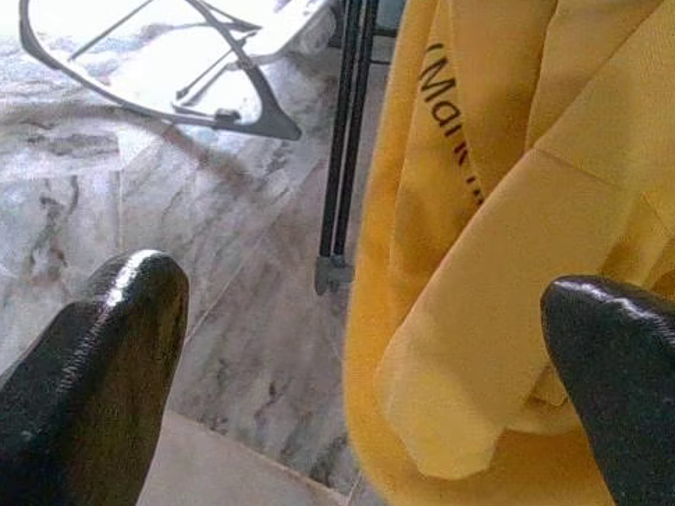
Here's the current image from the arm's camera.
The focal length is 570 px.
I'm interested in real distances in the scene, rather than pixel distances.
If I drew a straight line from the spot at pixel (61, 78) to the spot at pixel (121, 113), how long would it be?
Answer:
~17.1 cm
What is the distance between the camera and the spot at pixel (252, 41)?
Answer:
~101.8 cm
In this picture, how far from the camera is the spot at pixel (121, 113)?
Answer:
~110.7 cm
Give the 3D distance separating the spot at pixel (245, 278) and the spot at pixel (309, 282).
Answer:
~10.1 cm
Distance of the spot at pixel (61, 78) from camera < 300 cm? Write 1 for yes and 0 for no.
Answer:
1
